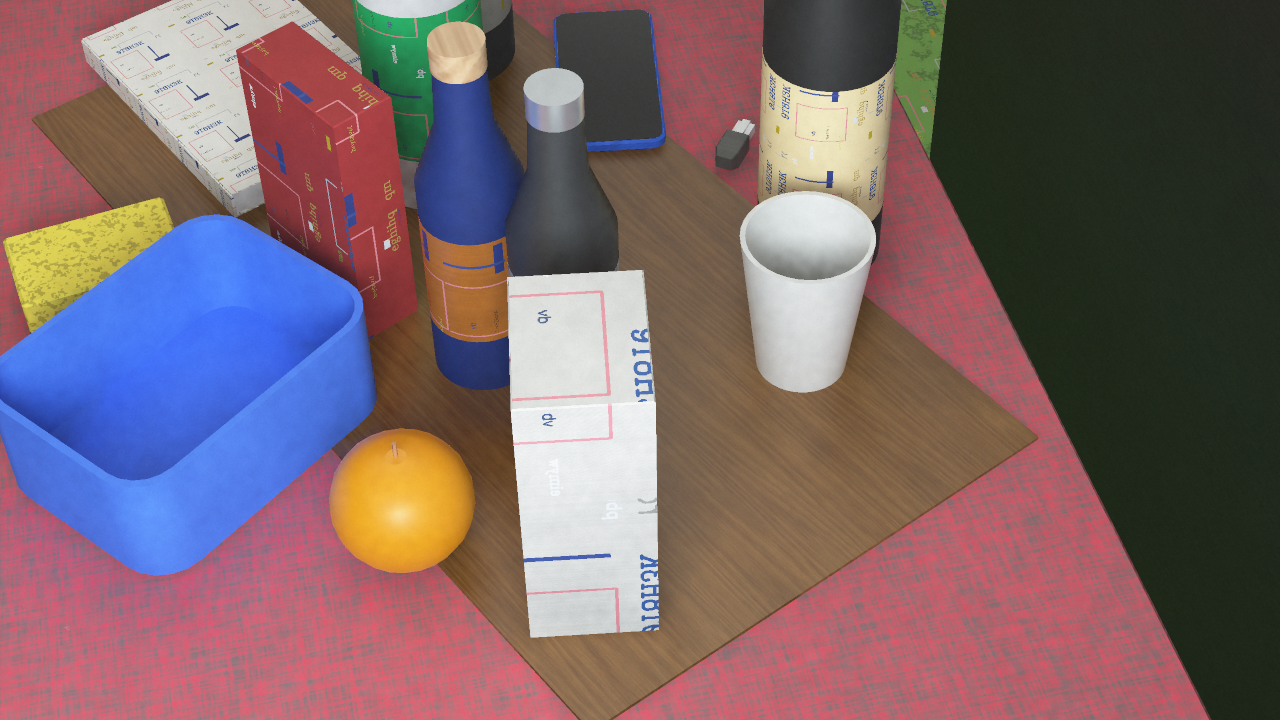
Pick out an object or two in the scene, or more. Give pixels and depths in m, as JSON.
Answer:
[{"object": "cup", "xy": [798, 310], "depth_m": 1.168}, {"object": "box", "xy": [330, 167], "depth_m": 1.172}]

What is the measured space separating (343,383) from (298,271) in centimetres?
7.6

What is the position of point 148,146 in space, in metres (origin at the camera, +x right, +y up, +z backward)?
(-0.321, 0.139, -1.388)

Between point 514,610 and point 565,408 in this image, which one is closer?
point 565,408

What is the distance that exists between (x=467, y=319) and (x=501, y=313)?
0.019m

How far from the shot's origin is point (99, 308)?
3.926 ft

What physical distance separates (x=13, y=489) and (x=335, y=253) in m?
0.224

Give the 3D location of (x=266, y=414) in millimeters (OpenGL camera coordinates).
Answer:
(-200, -29, -1137)

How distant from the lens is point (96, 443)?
3.952ft

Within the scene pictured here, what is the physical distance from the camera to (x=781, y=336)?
3.909ft

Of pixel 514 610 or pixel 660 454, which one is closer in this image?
pixel 514 610

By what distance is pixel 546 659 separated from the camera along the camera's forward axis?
110.0 cm

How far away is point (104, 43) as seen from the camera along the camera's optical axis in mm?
1433

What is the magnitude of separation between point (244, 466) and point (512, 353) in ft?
0.697

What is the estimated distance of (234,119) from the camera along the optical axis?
137.6 centimetres

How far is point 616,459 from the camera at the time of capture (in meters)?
1.011

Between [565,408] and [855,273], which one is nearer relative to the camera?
[565,408]

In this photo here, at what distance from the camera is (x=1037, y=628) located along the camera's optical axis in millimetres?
1112
